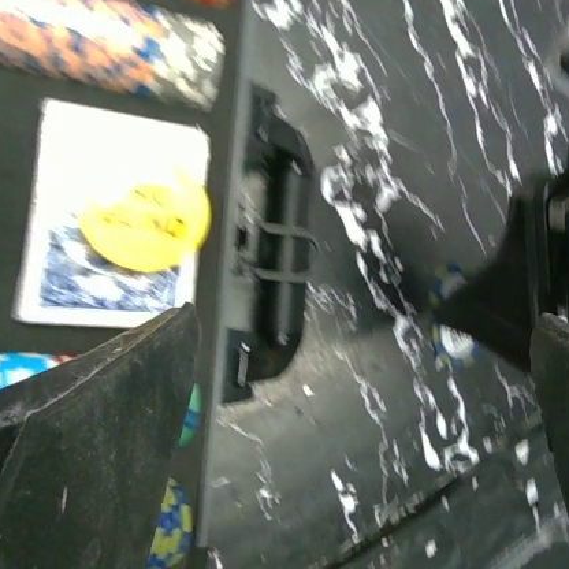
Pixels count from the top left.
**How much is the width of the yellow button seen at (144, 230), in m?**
Maybe 0.048 meters.

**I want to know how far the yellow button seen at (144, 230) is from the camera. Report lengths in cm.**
Somewhere near 24.0 centimeters.

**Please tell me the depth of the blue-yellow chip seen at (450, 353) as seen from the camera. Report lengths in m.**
About 0.398 meters.

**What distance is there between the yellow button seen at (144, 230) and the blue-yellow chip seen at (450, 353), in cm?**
Straight line: 22.9 centimeters.

